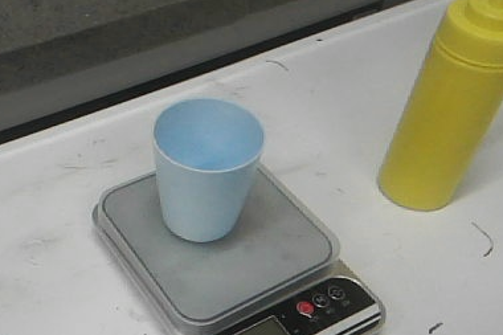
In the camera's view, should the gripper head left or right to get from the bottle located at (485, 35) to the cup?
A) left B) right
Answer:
A)
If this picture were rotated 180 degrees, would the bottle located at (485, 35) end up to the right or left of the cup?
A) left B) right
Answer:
A)
